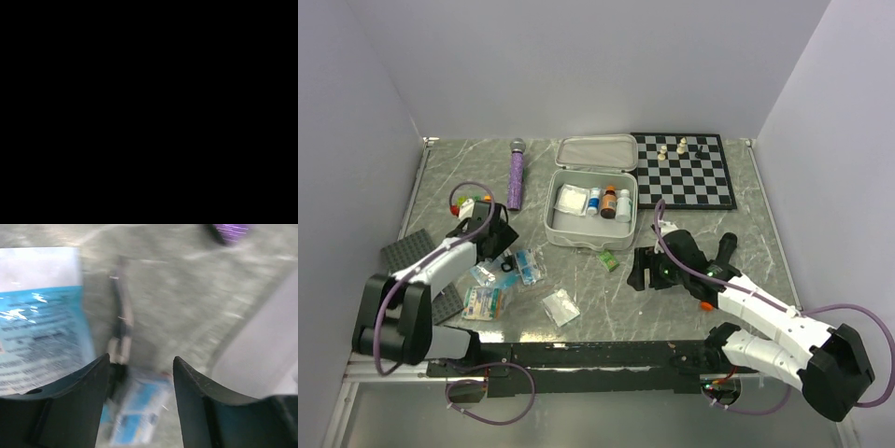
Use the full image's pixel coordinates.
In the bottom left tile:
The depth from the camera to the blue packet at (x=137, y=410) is 20 cm.
